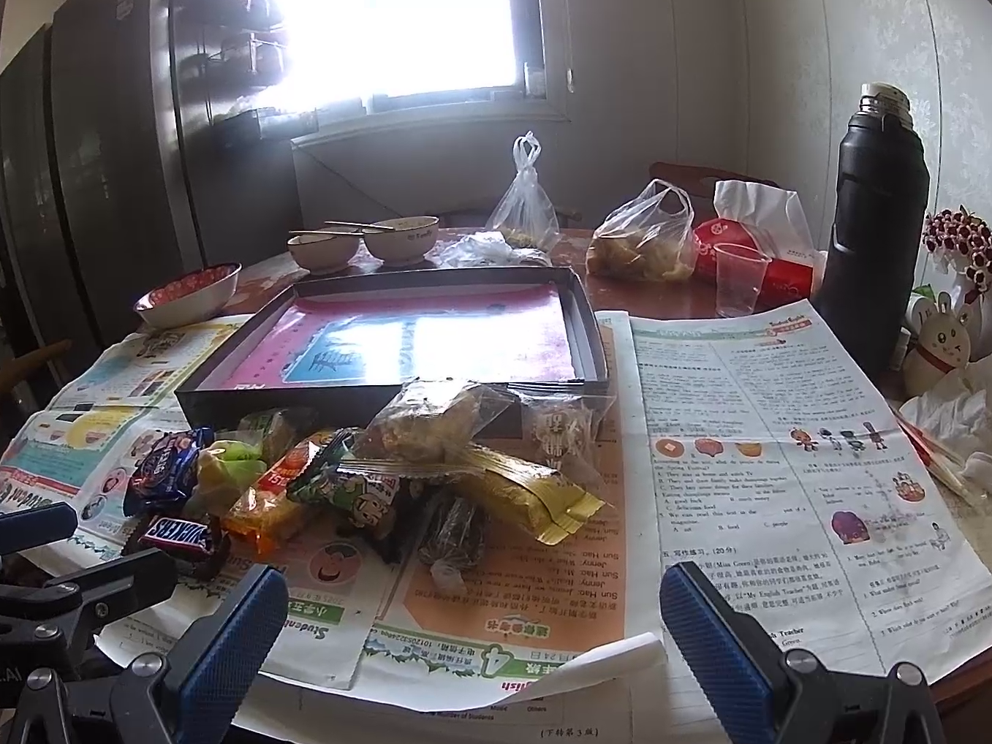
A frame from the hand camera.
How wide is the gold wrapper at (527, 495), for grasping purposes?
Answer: Probably around 2.8cm.
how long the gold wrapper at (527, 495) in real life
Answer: I'd put the gold wrapper at (527, 495) at 6.0cm.
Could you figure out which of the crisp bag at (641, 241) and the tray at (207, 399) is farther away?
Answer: The crisp bag is farther.
